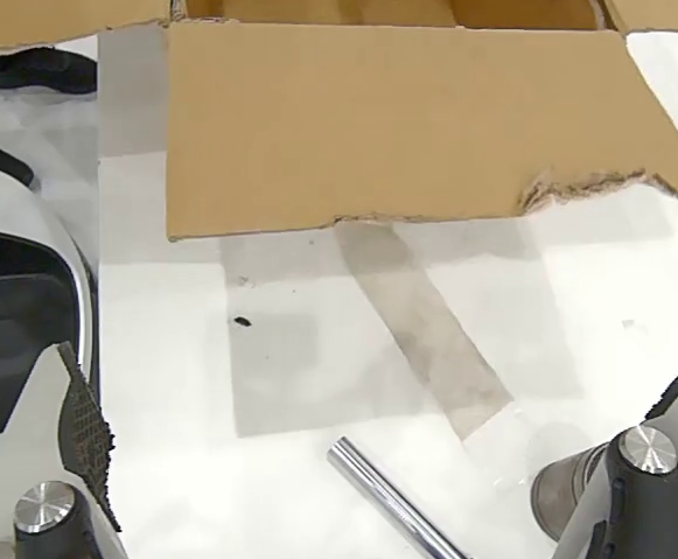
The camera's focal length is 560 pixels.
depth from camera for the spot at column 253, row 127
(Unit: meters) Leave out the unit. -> 0.237
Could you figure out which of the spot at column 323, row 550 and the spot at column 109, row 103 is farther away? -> spot at column 109, row 103
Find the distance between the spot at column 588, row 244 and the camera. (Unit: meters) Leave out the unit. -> 0.418
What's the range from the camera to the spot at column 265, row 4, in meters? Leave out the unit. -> 0.480
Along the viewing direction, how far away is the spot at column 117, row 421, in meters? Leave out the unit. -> 0.341
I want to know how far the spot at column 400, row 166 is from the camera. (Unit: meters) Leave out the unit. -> 0.232
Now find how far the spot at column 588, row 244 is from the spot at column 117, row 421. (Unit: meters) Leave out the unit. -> 0.348
